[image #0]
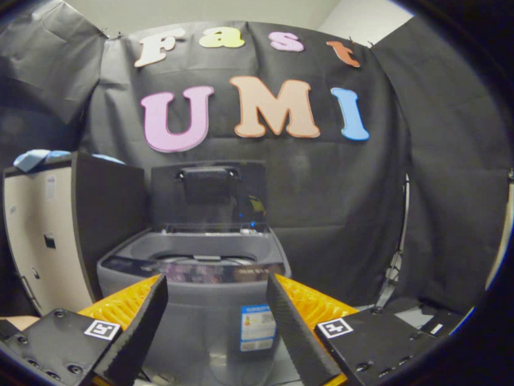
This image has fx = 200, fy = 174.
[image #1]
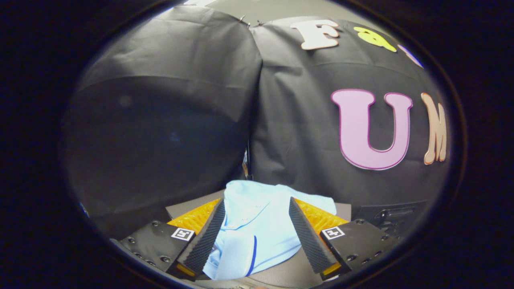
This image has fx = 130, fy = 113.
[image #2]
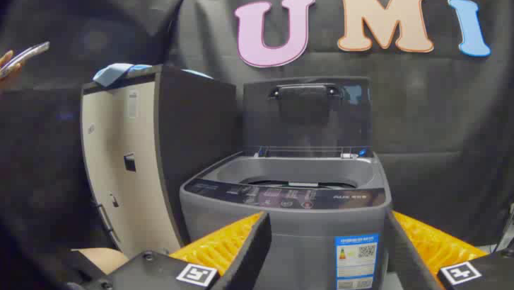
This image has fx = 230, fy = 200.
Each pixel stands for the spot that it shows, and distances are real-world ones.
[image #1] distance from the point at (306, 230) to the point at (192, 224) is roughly 9.2 cm
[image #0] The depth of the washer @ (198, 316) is 29.3 cm.
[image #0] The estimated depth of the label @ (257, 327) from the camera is 31.6 cm.
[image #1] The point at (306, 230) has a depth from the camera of 7.7 cm.
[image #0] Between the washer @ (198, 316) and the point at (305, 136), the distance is 78.0 cm.
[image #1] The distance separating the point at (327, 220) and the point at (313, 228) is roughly 1.9 cm.
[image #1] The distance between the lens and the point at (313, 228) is 7.2 cm.
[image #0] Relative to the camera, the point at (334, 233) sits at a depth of 80.7 cm.
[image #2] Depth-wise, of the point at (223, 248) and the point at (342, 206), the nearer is the point at (223, 248).
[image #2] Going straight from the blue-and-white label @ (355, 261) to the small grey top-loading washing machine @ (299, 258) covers 10.0 cm.
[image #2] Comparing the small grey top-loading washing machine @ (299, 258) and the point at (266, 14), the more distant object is the point at (266, 14).
